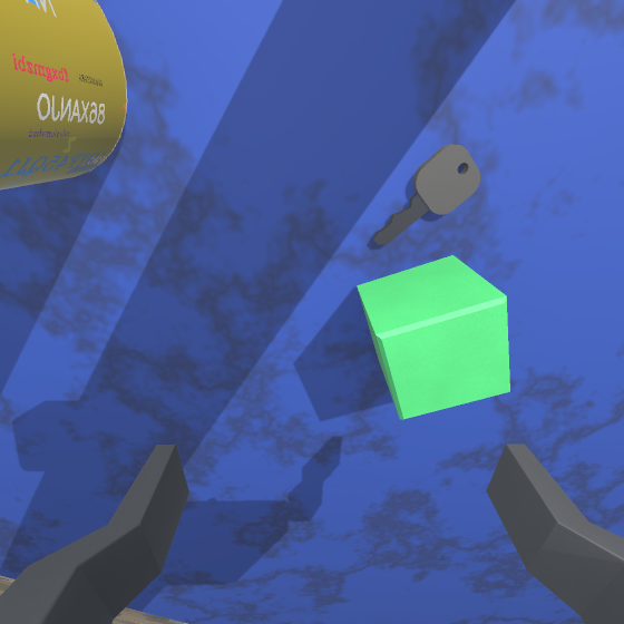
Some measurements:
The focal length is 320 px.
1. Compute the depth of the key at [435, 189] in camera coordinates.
12.0 cm
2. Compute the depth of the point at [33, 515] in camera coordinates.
21.7 cm
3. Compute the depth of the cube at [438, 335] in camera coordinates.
10.5 cm
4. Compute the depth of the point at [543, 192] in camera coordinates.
12.6 cm
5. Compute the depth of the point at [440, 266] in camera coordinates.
13.0 cm
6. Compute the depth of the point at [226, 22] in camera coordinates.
9.8 cm
